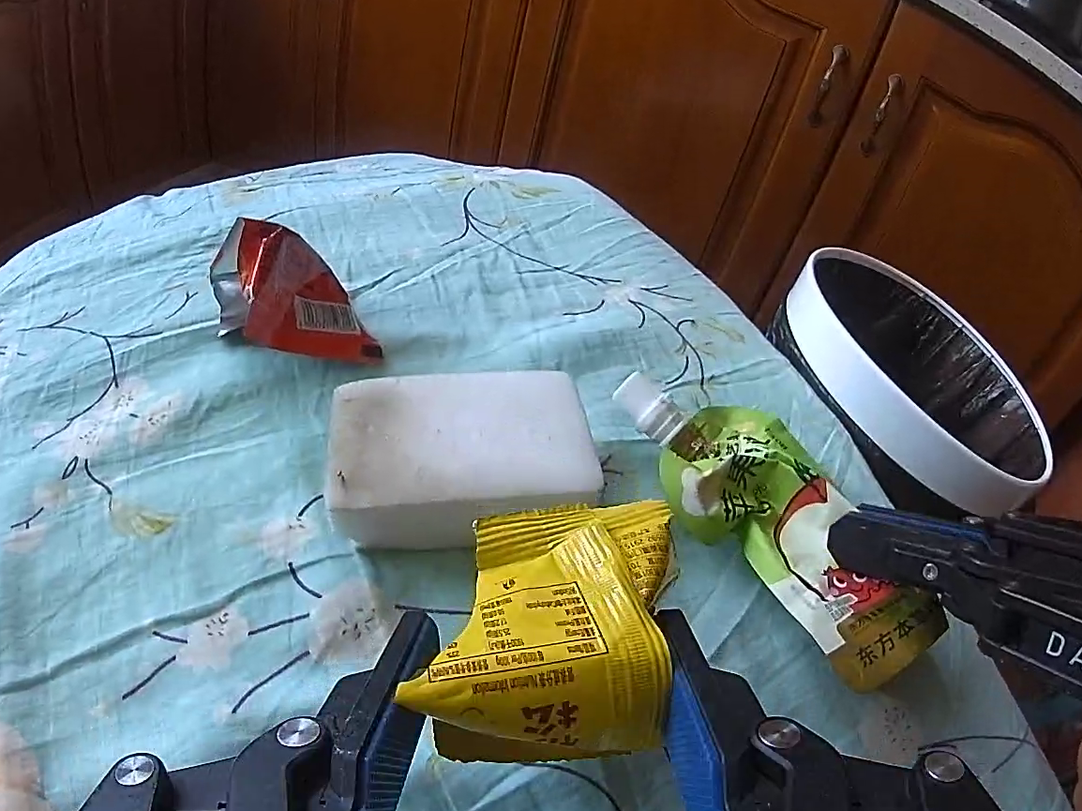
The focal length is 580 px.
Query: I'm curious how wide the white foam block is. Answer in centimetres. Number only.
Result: 5.5
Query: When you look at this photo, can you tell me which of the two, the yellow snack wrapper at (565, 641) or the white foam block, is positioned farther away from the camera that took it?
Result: white foam block
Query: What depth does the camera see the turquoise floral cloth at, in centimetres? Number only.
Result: 16.9
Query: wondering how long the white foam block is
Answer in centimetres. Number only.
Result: 8.0
